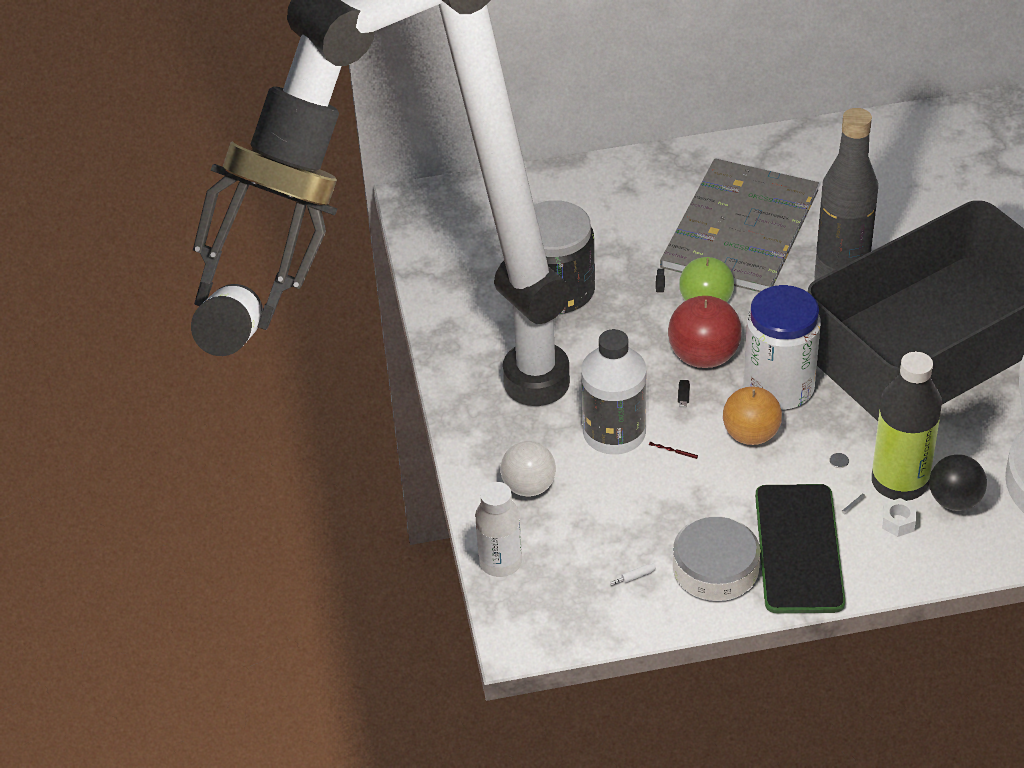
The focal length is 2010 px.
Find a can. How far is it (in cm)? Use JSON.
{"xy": [716, 558], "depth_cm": 195.6}
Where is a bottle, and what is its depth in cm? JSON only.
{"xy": [847, 198], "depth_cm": 215.1}
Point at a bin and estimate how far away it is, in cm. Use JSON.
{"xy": [927, 306], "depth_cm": 223.0}
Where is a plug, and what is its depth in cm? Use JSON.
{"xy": [635, 573], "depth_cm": 198.1}
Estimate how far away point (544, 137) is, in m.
2.419
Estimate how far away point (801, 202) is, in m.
2.345
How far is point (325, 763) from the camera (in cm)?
265.7
